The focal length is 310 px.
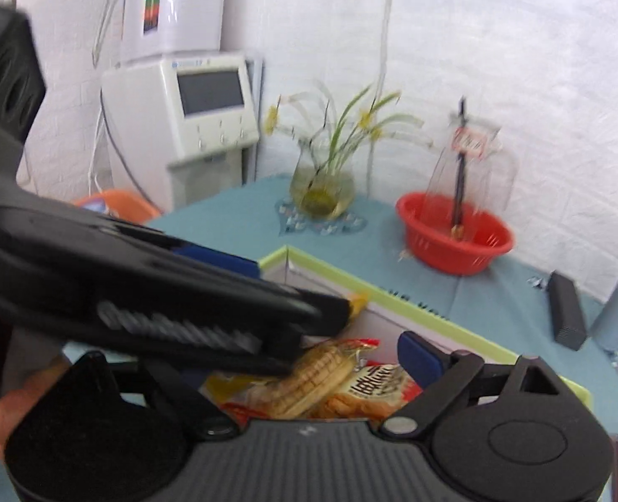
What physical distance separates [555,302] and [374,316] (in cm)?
31.5

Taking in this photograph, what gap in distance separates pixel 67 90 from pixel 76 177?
11.63 inches

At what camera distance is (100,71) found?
70.7 centimetres

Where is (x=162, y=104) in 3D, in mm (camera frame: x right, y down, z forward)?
(-290, -293, 526)

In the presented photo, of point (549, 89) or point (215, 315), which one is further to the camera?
point (549, 89)

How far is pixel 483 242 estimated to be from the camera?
17.76 inches

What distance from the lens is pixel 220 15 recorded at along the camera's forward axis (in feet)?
1.81

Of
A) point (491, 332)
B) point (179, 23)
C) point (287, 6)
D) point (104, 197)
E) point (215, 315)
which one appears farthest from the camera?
point (104, 197)

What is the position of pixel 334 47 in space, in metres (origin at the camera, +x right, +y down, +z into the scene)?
(0.049, -0.406, 0.527)

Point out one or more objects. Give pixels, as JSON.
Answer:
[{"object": "corn-patterned packet", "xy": [322, 378]}]

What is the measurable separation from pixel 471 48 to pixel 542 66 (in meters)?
0.12

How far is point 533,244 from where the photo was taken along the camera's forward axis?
1.472 ft

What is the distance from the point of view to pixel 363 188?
627 millimetres

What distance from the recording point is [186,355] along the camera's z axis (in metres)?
0.06

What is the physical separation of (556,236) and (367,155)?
392mm

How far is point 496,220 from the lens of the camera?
44.7 cm

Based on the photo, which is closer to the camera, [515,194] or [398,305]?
[398,305]

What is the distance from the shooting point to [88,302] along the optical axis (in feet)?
0.17
